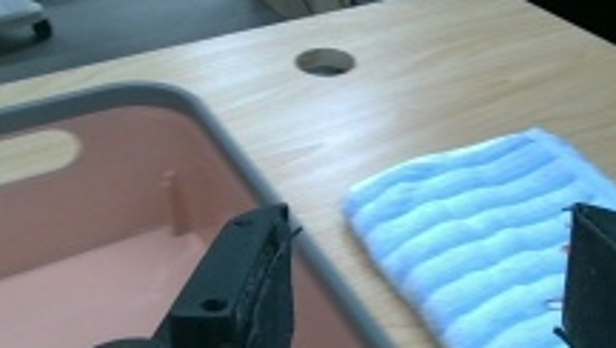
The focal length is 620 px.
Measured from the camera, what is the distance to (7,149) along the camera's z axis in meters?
0.422

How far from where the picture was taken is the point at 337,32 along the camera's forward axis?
0.568 m

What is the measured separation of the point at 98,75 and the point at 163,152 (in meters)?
0.212

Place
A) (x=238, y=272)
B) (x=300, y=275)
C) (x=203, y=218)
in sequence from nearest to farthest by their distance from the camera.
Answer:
(x=238, y=272) < (x=300, y=275) < (x=203, y=218)

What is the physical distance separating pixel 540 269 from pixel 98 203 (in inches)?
9.03

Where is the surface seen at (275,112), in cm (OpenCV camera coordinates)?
(-2.3, -4.4, 45.9)

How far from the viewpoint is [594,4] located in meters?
1.237

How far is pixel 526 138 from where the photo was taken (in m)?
0.391

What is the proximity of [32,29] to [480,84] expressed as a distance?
1704 millimetres

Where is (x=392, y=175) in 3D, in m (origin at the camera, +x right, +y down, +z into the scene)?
(0.049, 0.001, 0.356)

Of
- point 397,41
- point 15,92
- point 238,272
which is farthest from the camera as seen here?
point 397,41

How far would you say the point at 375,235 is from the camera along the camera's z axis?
32.9 centimetres

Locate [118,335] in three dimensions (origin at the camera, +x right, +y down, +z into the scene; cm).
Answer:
(-8.8, 7.6, 29.5)

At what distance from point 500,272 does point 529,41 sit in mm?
324

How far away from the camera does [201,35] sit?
187.6 cm

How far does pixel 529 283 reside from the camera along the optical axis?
11.67 inches

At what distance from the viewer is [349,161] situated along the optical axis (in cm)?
40.9

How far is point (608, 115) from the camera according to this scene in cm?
45.2

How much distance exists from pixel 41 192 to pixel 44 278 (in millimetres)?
45

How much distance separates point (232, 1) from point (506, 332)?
1.945 metres

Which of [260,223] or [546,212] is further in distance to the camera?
[546,212]

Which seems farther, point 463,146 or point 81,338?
point 463,146
